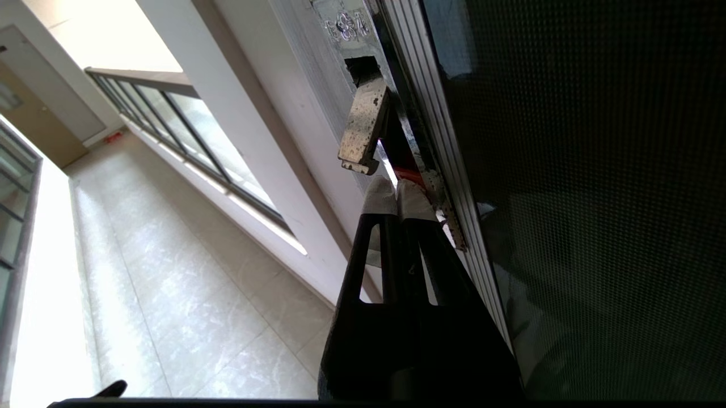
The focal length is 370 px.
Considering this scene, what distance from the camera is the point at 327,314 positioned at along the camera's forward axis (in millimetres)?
1899

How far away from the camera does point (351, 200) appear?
0.800 m

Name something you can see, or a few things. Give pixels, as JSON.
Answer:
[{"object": "small red latch", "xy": [410, 172]}]
